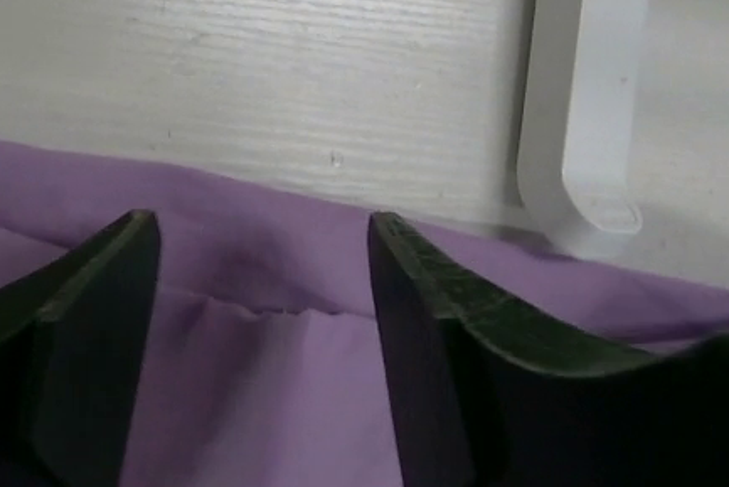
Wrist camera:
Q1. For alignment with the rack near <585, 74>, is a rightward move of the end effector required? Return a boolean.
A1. True

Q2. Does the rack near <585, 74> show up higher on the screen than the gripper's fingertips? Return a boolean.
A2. True

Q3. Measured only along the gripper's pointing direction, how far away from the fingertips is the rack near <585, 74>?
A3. Around 6.2 centimetres

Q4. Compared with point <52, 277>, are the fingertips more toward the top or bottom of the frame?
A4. Top

